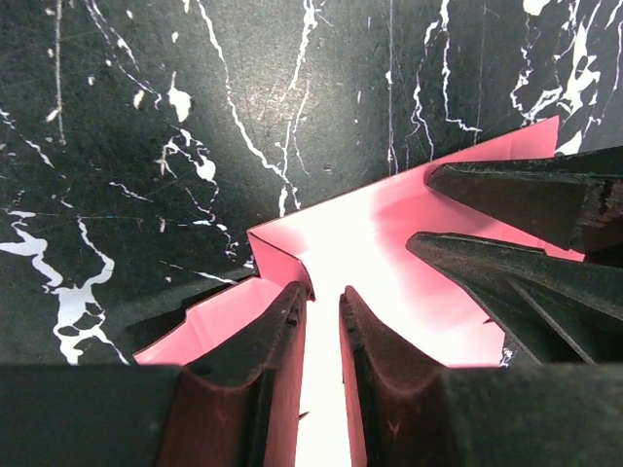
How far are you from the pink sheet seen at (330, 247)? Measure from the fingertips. 26 millimetres.
